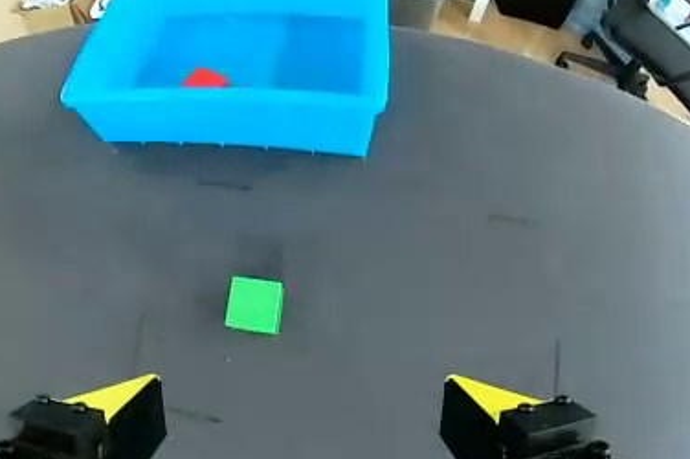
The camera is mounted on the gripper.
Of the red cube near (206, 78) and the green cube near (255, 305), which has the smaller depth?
green cube
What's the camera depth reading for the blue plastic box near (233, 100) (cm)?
21.4
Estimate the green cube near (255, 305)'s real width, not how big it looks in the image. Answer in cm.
3.2
